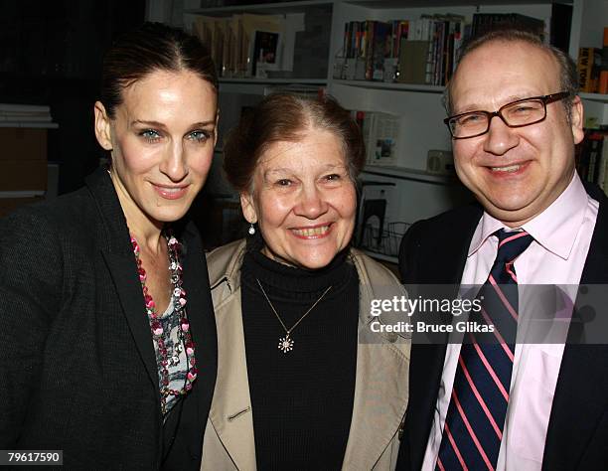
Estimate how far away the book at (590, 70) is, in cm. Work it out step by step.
Edges: (589, 47), (588, 93)
Actual span ≈ 21.2 cm
Span in pixels = sqrt((589 - 588)^2 + (93 - 47)^2) = 46 px
Focal length ≈ 650 px
Depth = focal length * actual span / span in pixels = 650 * 21.2 / 46 = 299.6 cm
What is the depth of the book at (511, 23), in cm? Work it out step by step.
Edges: (471, 24), (545, 26)
Actual span ≈ 38.5 cm
Span in pixels = sqrt((545 - 471)^2 + (26 - 24)^2) = 74 px
Depth = focal length * actual span / span in pixels = 650 * 38.5 / 74 = 338.2 cm
